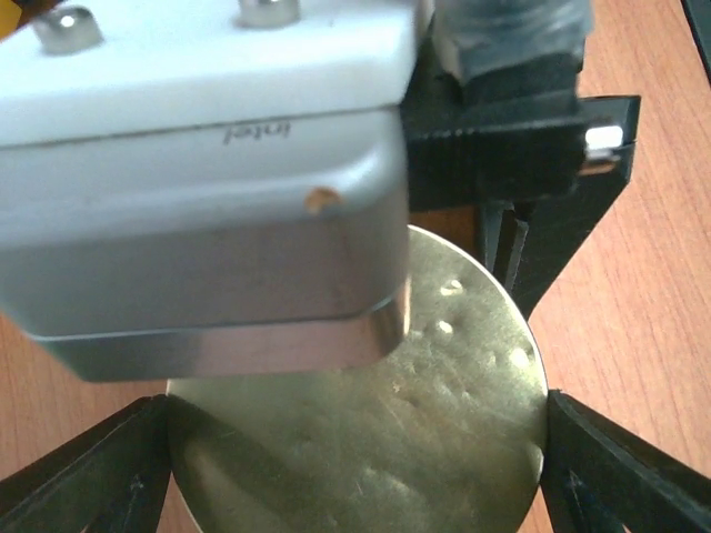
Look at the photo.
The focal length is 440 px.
pixel (247, 498) distance to camera = 9.0 centimeters
lens-to-pixel (219, 290) distance = 4.2 centimeters
pixel (300, 473) or pixel (196, 69) in front = pixel (196, 69)
